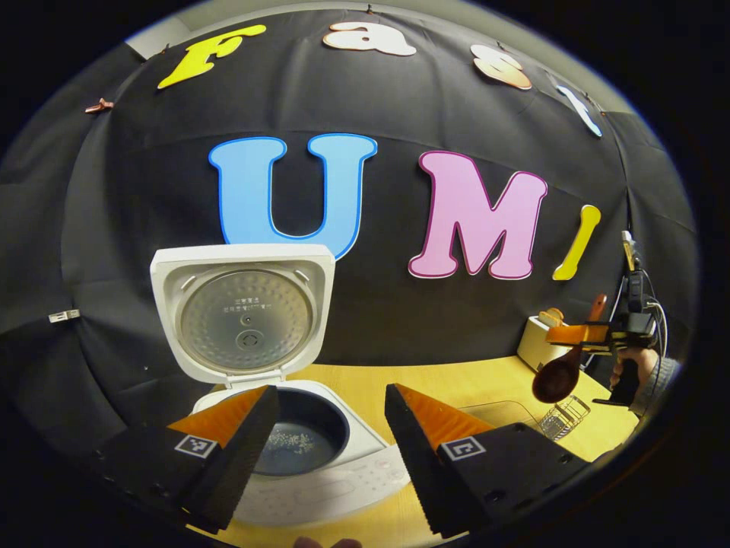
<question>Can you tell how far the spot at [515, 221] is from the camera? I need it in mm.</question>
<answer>468</answer>
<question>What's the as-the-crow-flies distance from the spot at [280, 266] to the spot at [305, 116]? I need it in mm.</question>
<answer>352</answer>
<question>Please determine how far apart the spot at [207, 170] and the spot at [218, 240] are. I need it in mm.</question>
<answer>176</answer>
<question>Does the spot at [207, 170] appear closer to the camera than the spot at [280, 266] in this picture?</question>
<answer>no</answer>
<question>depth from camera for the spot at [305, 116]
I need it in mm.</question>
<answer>377</answer>
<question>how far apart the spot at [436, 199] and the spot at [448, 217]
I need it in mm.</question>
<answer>47</answer>
